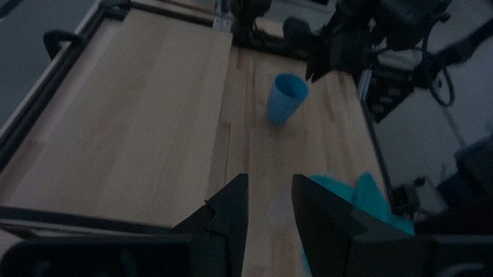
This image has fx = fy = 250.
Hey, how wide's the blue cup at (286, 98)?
About 7.2 cm across.
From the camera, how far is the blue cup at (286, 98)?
51.1 cm or so.
